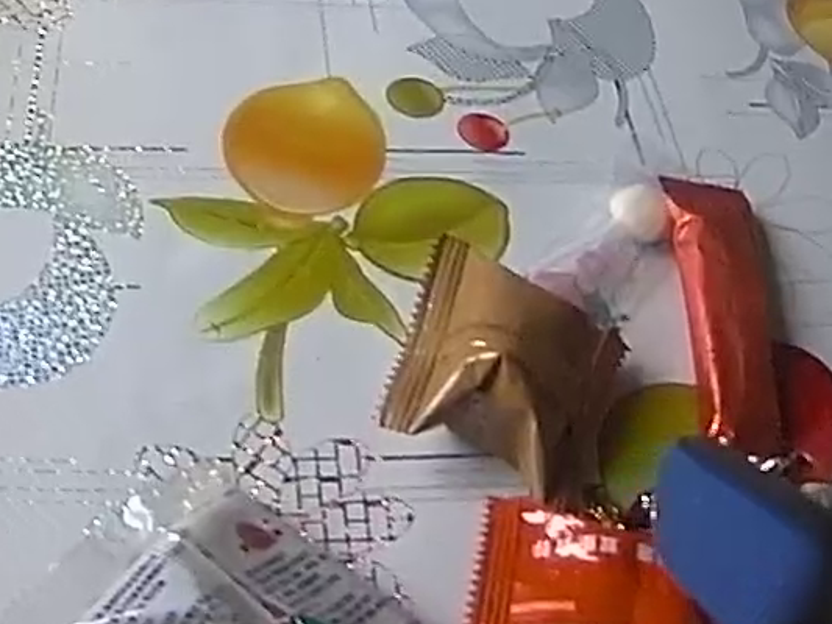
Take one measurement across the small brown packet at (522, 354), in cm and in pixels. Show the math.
Real size ≈ 4.6 cm
Edges: (479, 449), (551, 293)
Size in pixels = √((551 - 479)² + (449 - 293)²) = 172 px
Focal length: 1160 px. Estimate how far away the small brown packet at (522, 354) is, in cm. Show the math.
Distance = focal length · real size / size in pixels = 1160 · 4.6 / 172 = 31.0 cm
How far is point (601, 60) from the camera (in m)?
0.418
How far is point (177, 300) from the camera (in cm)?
33.3
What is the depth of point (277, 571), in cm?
25.8
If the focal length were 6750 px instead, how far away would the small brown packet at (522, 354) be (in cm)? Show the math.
Distance = focal length · real size / size in pixels = 6750 · 4.6 / 172 = 180.5 cm
